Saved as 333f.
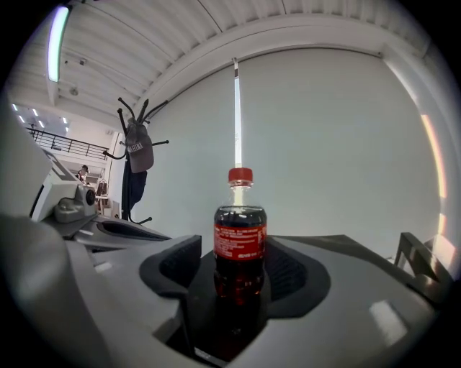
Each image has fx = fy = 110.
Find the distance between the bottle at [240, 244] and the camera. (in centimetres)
8.4cm
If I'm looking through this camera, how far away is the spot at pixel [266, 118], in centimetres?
61.2cm
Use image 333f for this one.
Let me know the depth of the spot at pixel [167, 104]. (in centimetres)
127.1cm
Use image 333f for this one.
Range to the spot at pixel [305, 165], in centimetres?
49.7cm
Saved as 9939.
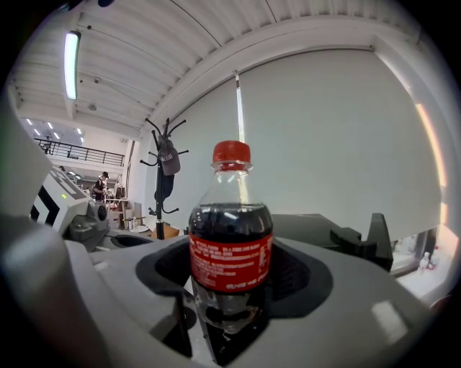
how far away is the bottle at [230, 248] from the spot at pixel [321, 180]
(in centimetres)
73.4cm
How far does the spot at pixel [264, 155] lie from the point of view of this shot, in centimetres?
76.1cm
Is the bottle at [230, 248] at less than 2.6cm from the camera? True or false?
false
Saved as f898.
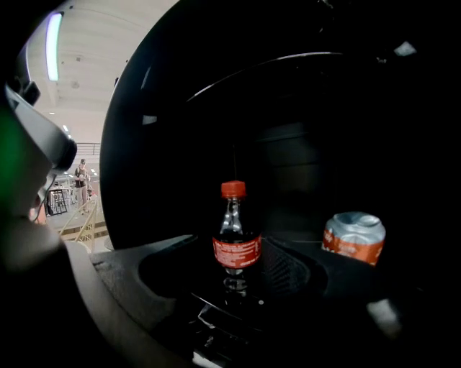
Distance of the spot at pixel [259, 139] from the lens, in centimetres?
30.0cm
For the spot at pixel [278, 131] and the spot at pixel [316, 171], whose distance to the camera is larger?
the spot at pixel [278, 131]
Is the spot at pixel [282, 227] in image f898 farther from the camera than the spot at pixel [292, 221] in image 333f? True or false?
false
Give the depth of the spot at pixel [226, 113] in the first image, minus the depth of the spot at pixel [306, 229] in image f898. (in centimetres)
50.2cm
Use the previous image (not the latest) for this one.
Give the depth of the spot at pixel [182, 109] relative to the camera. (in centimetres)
152.1cm
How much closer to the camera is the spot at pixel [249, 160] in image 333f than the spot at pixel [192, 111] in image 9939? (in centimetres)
74.3cm
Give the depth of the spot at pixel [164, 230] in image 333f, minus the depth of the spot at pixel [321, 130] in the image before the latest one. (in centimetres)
35.7cm
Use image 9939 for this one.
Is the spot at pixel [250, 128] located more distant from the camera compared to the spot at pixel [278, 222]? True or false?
true
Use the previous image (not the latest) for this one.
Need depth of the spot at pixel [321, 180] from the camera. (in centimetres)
54.6cm
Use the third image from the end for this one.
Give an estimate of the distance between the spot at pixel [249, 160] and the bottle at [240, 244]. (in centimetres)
59.2cm
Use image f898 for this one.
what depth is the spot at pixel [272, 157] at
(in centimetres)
28.8cm
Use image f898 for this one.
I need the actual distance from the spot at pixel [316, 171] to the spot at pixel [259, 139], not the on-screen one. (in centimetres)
17.9cm
